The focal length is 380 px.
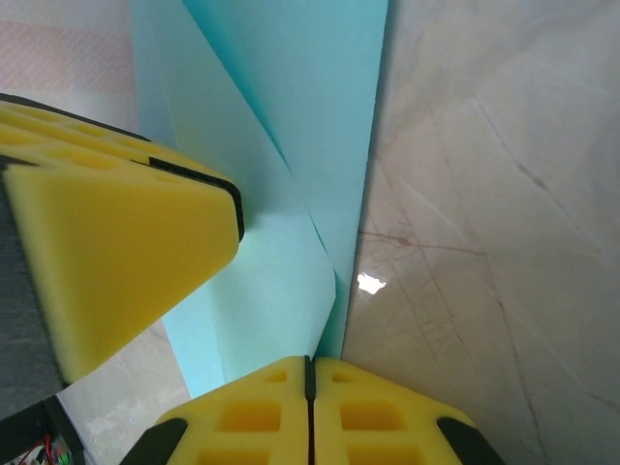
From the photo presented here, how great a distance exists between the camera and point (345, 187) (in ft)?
0.248

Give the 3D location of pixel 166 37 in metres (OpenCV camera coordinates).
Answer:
(-0.039, -0.055, 0.106)

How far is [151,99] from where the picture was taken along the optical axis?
119 mm

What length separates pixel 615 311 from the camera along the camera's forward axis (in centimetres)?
5.0

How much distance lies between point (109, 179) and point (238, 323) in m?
0.064

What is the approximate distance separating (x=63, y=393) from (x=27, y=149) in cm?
37.7

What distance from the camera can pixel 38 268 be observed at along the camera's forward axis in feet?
0.178

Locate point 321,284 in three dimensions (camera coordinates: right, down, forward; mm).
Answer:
(4, 11, 85)

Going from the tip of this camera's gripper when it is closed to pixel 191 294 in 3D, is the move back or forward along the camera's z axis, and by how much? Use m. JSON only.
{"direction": "forward", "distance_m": 0.038}

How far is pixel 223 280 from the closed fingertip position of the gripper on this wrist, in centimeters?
3.9

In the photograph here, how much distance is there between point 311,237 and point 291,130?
2.4 centimetres

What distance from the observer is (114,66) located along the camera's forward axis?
131mm

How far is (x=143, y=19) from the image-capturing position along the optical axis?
112mm

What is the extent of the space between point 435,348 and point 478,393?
0.033ft

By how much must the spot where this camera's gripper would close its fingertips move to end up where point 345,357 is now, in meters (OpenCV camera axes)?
(0.008, -0.007, -0.006)

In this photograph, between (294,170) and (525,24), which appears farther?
(294,170)

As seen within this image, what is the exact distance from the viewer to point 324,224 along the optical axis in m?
0.082

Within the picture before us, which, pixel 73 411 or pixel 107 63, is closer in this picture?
pixel 107 63

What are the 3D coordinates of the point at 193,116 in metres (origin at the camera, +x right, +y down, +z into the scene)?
(-0.031, -0.032, 0.105)

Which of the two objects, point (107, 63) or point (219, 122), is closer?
point (219, 122)

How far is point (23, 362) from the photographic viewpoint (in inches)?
2.26

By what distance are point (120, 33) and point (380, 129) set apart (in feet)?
0.341

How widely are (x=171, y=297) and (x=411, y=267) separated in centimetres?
4.4

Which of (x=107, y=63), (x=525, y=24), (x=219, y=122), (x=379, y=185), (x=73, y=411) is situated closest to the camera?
(x=525, y=24)

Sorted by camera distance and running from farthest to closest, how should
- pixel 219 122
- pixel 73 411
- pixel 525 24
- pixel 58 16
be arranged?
pixel 73 411, pixel 58 16, pixel 219 122, pixel 525 24

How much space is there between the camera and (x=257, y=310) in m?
0.104

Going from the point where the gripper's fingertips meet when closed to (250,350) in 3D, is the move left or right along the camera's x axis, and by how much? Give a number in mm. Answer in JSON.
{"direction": "left", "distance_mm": 18}
